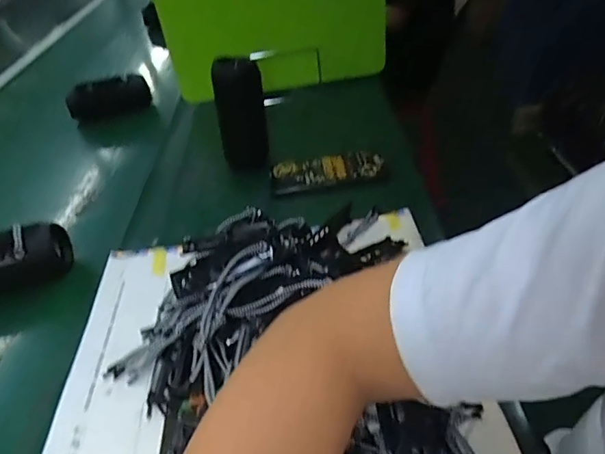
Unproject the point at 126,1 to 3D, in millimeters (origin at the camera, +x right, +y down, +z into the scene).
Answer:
(-687, -879, 1800)

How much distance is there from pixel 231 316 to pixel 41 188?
0.77 meters

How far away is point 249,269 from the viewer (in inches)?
17.26

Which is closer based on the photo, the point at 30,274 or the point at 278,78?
the point at 30,274

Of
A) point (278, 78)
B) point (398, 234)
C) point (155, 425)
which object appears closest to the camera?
point (155, 425)

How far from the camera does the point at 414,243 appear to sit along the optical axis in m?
0.51

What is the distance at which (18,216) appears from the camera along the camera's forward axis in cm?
101.8

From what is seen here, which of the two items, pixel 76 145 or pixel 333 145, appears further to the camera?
pixel 76 145

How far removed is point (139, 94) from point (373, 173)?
0.54m

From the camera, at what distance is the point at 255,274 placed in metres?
0.44

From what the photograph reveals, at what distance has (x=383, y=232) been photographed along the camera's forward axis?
1.749 feet

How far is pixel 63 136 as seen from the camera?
36.28 inches

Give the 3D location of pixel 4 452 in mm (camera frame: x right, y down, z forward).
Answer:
(-336, 254, 520)

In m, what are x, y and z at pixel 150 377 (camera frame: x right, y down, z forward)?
(-0.136, 0.135, 0.414)

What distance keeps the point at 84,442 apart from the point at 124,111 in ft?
2.22

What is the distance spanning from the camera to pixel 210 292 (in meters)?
0.44

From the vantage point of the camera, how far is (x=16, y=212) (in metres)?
1.01

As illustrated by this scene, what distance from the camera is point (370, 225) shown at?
549 mm

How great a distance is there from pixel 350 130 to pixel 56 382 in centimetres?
51.4

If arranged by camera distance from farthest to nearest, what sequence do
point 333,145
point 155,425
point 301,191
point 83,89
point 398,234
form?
point 83,89 → point 333,145 → point 301,191 → point 398,234 → point 155,425

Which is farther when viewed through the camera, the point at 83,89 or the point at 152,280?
the point at 83,89

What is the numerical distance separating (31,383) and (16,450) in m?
0.07

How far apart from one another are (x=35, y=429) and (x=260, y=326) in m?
0.35
